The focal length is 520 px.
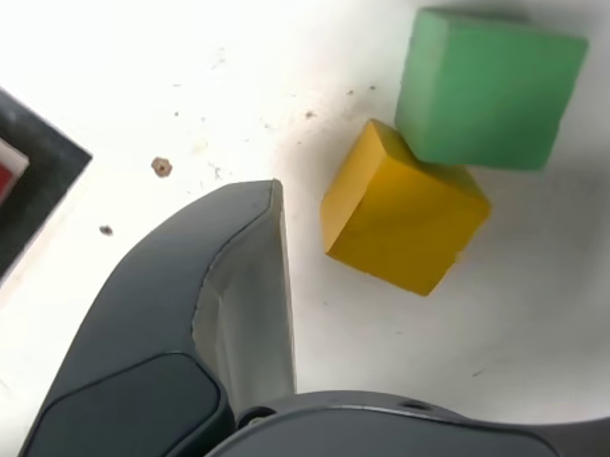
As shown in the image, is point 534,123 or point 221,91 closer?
point 534,123

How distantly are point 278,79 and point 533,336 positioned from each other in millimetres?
166

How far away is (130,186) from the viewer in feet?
0.674

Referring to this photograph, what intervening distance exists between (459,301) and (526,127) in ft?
0.331

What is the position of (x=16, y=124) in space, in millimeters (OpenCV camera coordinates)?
(-109, -39, 192)

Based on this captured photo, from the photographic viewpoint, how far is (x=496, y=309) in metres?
0.239

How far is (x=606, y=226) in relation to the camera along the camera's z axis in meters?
0.220

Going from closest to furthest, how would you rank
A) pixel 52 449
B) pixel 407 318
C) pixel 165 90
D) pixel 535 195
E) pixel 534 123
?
pixel 52 449, pixel 534 123, pixel 165 90, pixel 535 195, pixel 407 318

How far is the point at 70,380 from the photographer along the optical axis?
7.1 cm

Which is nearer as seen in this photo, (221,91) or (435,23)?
(435,23)

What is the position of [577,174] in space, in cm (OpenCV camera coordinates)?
(10.6, -2.1, 20.9)

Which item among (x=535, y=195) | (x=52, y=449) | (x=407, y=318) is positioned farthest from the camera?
(x=407, y=318)

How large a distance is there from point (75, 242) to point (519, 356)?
21.0cm

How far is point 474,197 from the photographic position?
0.170 meters

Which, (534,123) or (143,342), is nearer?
(143,342)

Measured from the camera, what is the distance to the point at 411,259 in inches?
7.04

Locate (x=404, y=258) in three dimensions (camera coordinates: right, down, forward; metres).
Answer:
(0.033, 0.010, 0.178)

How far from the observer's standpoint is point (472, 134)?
6.26 inches

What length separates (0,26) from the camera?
0.575 ft

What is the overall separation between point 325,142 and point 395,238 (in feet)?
0.160

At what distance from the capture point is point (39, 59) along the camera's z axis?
18.1 centimetres

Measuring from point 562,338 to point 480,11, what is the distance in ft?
0.509

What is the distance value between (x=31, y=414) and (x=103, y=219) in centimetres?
12.9
